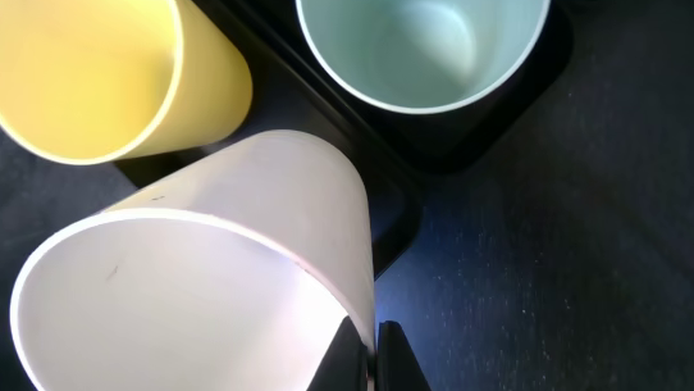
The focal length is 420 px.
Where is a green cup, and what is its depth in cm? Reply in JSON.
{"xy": [424, 26], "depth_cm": 19.7}
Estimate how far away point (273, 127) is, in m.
0.213
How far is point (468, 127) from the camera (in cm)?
20.3
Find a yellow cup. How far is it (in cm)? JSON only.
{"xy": [113, 80], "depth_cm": 17.7}
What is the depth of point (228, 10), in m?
0.211
